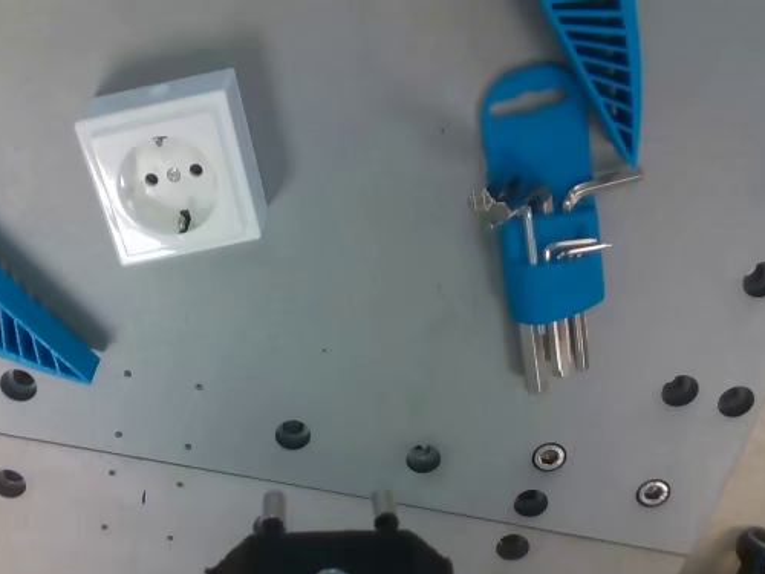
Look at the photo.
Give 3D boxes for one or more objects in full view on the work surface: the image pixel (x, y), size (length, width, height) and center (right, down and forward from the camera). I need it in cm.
1. white power socket: [172, 166]; [6.3, 6.2, 5.1]; [-8.5, -5.3, 39.0] cm

